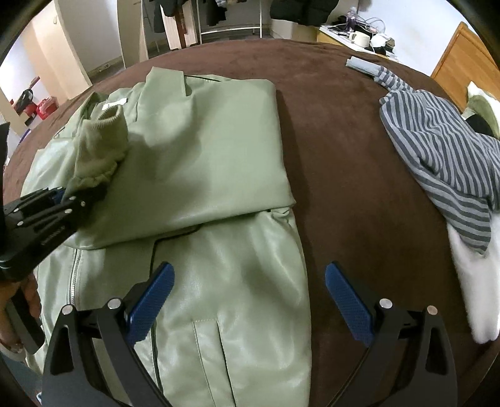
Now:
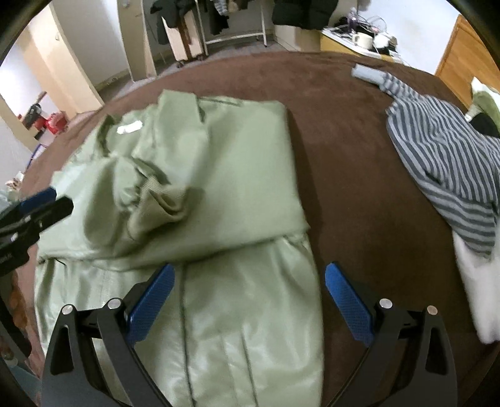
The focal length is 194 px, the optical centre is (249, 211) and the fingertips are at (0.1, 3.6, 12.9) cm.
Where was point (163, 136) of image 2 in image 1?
[147, 111]
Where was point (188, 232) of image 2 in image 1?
[164, 207]
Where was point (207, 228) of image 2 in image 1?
[184, 202]
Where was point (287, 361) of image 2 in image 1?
[269, 359]
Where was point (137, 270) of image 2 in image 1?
[106, 248]
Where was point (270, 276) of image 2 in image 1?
[250, 257]
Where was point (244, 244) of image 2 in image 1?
[223, 218]
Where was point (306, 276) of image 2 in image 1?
[291, 257]
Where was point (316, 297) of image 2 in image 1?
[302, 282]
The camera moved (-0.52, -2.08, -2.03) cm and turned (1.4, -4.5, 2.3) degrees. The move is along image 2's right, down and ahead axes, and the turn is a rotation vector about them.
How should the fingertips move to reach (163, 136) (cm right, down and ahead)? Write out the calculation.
In image 1: (147, 111)
Lens distortion: too large to triangulate
Estimated depth ≈ 27.0 cm
Right of the camera ≈ -13.6 cm
Down from the camera ≈ -11.8 cm
From the fingertips = (right, down, depth) - fingertips = (-13.6, -11.8, 27.0) - (0.1, 3.6, 12.9) = (-13.7, -15.4, 14.1) cm
Is that point where the fingertips would close? no
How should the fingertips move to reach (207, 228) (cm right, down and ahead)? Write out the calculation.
In image 1: (184, 202)
Lens distortion: small
Without the rotation = (184, 202) rotated by (-1.4, 4.5, -2.3) degrees = (200, 209)
Shift in y = 209 - 228 = -19 px
Pixels from centre = 209 - 211 = -2 px
Depth = (focal length * move down - pixels from centre * move ahead) / shift = (194 * (-2.08) - (-2) * (-2.03)) / (-19) = (-403.52 - 4.06) / (-19) = -407.58 / (-19) = 21.5 cm
Right of the camera = (x - centre x) * depth / focal length = (207 - 249) * 21.5 / 194 = -4.7 cm
Down from the camera = (y - centre y) * depth / focal length = (228 - 211) * 21.5 / 194 = 1.9 cm
From the fingertips = (right, down, depth) - fingertips = (-4.7, 1.9, 21.5) - (0.1, 3.6, 12.9) = (-4.8, -1.7, 8.6) cm
Is that point where the fingertips would close? no
